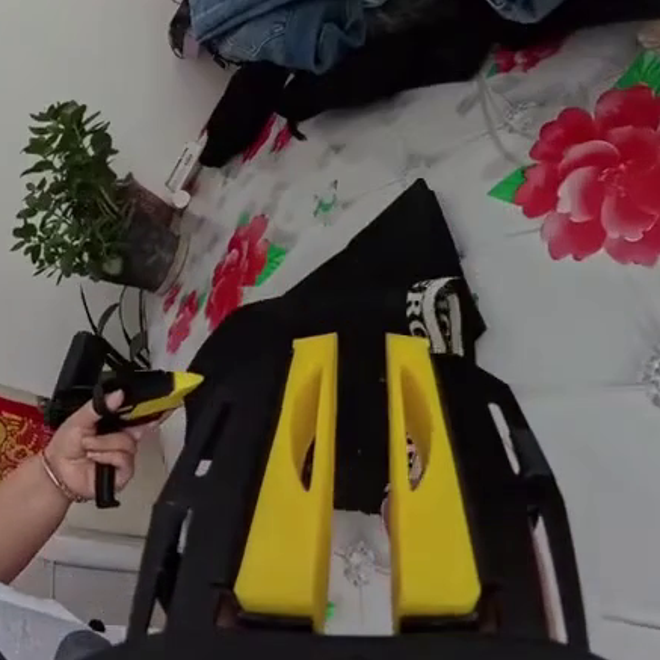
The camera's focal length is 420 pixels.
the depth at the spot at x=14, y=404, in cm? 145.6 centimeters
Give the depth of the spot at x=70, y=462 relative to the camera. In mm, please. 368 millimeters
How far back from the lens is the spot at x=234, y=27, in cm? 40.2 centimeters
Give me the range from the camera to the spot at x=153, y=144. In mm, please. 1161 millimeters
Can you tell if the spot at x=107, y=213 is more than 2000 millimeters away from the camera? No
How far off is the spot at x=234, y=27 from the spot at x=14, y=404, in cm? 172.0 centimeters
